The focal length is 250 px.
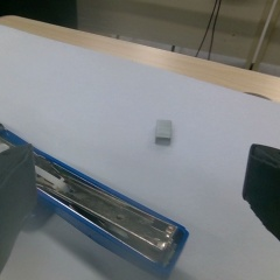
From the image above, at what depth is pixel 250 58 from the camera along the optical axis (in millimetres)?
1335

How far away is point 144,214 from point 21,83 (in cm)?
23.8

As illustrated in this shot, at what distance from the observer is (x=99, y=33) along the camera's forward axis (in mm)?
1555

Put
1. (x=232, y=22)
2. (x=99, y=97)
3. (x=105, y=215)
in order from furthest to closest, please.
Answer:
(x=232, y=22) → (x=99, y=97) → (x=105, y=215)

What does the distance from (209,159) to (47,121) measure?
0.487ft

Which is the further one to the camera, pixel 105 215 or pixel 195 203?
pixel 195 203

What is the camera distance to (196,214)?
0.169 m

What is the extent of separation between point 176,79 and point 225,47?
1184 mm

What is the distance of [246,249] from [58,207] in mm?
111

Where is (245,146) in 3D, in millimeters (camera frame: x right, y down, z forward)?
(87, 5, 220)

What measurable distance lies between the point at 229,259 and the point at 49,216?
11.1cm

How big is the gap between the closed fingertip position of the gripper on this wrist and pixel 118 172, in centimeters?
8.3

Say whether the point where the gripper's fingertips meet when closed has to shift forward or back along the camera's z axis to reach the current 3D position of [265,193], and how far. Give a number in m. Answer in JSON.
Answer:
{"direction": "back", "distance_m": 0.024}

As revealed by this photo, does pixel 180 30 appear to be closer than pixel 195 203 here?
No

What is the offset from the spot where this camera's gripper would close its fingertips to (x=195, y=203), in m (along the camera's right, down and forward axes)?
(0.039, 0.037, 0.062)

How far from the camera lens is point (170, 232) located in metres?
0.115

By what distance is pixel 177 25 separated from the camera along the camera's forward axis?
1345 millimetres

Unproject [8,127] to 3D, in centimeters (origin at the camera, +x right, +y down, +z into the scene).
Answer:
(-12.2, -1.1, 22.5)

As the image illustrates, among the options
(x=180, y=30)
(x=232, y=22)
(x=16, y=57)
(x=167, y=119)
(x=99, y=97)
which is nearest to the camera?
(x=167, y=119)

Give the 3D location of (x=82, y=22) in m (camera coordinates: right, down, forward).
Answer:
(-0.365, -0.739, 1.564)

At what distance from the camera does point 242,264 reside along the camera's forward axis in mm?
147

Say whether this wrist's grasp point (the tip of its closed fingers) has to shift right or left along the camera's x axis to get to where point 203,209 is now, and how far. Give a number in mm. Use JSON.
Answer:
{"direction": "right", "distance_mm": 44}

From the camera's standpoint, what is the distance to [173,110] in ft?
0.836

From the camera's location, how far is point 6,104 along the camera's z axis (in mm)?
252

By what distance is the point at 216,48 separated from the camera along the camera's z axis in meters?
1.357

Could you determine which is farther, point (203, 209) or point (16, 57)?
point (16, 57)

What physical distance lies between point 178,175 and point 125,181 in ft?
0.133
